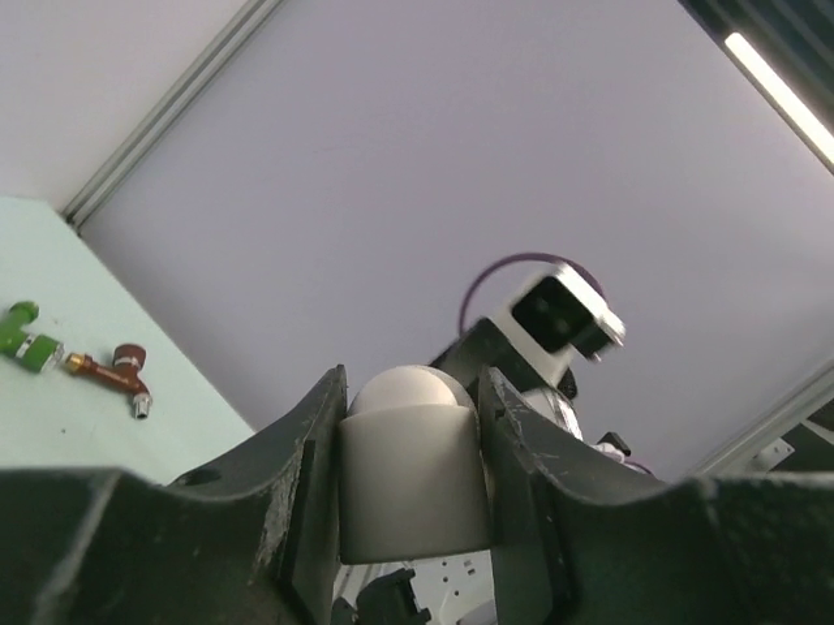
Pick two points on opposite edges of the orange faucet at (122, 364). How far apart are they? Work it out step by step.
True size ≈ 6.6 cm
Edges: (108, 385), (137, 345)
Apparent size = √((137 - 108)² + (385 - 345)²) = 49 px
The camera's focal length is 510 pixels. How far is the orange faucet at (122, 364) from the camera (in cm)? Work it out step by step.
Depth = focal length × true size / apparent size = 510 × 6.6 / 49 = 68.7 cm
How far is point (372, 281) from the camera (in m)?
0.840
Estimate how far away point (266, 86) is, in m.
0.826
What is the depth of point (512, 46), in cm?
78.4
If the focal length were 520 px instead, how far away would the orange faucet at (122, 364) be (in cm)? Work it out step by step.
Depth = focal length × true size / apparent size = 520 × 6.6 / 49 = 70.0 cm
